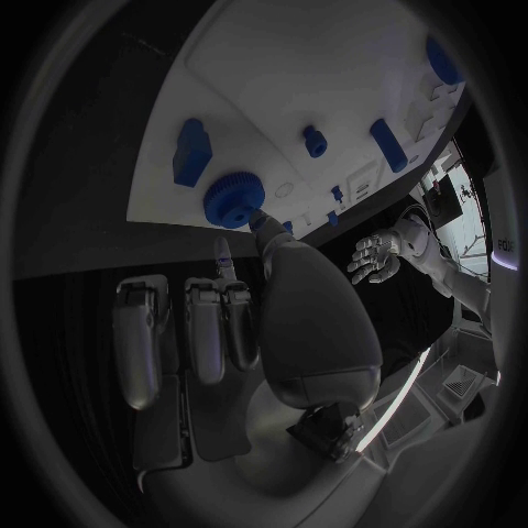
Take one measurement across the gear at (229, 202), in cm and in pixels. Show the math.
Real span ~ 5.4 cm
Edge pixels: (213, 223), (253, 174)
Apparent span = sqrt((253 - 213)**2 + (223 - 174)**2) = 63 px
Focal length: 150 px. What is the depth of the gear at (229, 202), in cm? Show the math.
Distance = focal length * real span / apparent span = 150 * 5.4 / 63 = 12.9 cm
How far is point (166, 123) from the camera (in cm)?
5.6
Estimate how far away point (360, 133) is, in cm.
9.2
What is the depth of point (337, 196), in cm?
20.4
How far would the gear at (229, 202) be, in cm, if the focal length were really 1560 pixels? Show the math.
Distance = focal length * real span / apparent span = 1560 * 5.4 / 63 = 133.7 cm
